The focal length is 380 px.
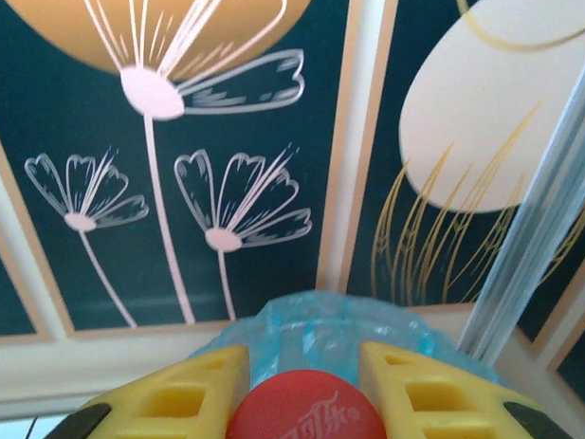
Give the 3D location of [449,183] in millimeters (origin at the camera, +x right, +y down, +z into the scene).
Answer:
(182, -42, 431)

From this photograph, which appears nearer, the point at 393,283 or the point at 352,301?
the point at 352,301

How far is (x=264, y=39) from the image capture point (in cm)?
32.1

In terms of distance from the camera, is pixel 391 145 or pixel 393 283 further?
pixel 393 283

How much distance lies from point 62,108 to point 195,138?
0.380ft

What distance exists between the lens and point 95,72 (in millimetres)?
317

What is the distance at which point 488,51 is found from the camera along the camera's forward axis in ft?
1.16

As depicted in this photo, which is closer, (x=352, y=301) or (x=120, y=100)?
(x=352, y=301)

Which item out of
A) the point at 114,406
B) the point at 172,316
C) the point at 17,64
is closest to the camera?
the point at 114,406

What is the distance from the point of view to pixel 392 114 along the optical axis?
14.75 inches

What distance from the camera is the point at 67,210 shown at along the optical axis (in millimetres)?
382

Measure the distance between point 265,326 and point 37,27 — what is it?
0.955 ft

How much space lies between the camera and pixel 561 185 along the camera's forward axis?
0.42 meters

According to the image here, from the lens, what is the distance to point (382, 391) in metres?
0.07

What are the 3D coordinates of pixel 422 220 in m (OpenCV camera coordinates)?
(0.158, 0.001, 0.455)

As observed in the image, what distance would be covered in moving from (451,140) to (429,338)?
228 mm

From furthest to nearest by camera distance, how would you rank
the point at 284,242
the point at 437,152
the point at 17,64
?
the point at 284,242
the point at 437,152
the point at 17,64

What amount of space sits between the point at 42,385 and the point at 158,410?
584 mm

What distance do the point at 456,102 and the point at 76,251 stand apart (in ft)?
1.42

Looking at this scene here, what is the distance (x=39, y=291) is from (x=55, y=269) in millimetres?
40

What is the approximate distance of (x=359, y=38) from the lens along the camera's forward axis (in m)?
0.33

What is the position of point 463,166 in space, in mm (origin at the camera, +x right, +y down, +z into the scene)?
(193, -60, 421)

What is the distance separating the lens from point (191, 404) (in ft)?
0.22
